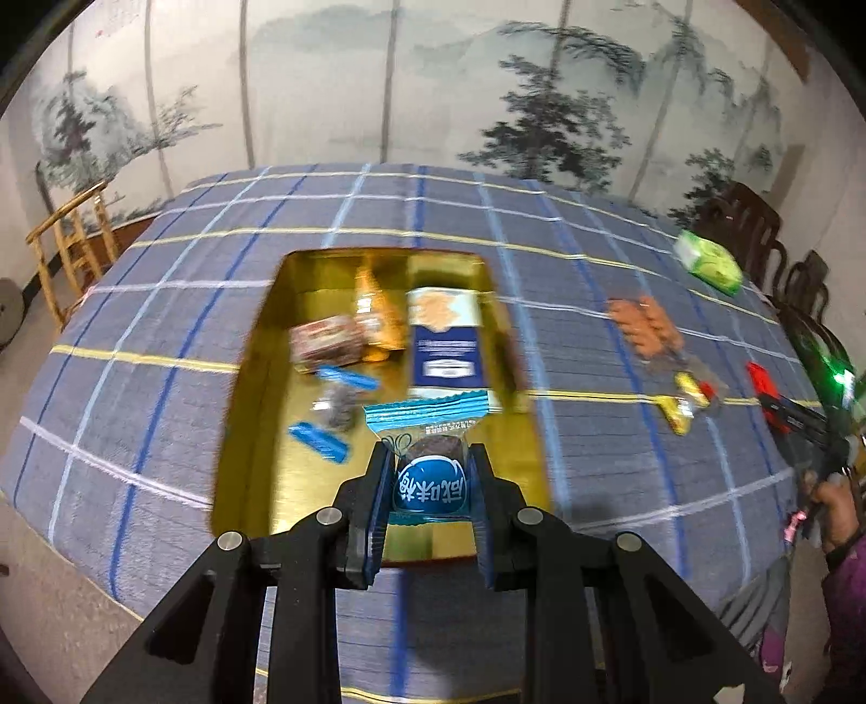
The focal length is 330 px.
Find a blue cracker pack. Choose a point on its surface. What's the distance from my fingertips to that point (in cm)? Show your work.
Where the fingertips would meet: at (430, 455), depth ≈ 13.1 cm
Blue cracker pack: at (425, 431), depth ≈ 10.9 cm
Ahead = object depth - fingertip depth = 10.9 - 13.1 = -2.2 cm
Right of the fingertips ≈ -0.2 cm
Down from the fingertips ≈ -1.4 cm
Straight-line distance = √(ahead² + right² + down²) = √((-2.2)² + (-0.2)² + (-1.4)²) = 2.6 cm
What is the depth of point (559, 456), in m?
0.22
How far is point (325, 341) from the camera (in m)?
0.23
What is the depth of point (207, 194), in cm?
45.2
